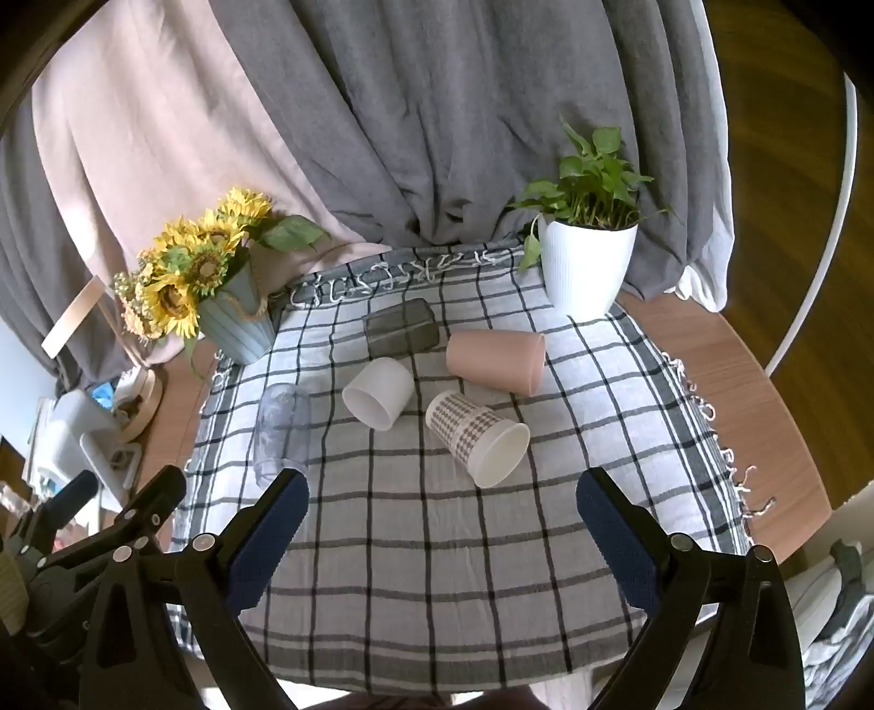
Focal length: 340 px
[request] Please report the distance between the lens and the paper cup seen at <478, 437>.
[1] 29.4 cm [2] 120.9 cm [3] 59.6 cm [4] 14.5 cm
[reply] [1] 29.4 cm
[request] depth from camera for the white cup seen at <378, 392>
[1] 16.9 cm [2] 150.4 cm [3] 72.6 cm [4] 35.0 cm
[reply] [4] 35.0 cm
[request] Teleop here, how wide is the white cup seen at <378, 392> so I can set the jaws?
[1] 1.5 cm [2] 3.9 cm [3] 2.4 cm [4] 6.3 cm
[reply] [4] 6.3 cm
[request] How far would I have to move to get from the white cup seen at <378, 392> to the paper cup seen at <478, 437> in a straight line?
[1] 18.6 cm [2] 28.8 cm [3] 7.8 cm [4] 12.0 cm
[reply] [4] 12.0 cm
